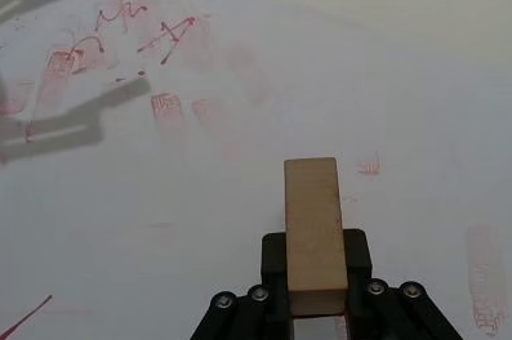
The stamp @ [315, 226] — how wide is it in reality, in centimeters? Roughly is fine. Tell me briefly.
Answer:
A grasp on the stamp @ [315, 226] requires a jaw opening of about 2 cm.
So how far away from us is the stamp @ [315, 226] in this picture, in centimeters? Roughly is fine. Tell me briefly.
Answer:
In camera coordinates, the stamp @ [315, 226] has a depth of 16 cm.
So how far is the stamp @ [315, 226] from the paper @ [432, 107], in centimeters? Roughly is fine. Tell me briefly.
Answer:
From the stamp @ [315, 226] to the paper @ [432, 107] it is 9 cm.
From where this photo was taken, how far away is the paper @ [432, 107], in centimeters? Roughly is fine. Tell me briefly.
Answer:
Measured from the camera, the paper @ [432, 107] is 22 cm away.
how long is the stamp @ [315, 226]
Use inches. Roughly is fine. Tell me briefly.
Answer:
In real life, the stamp @ [315, 226] is about 2 in long.
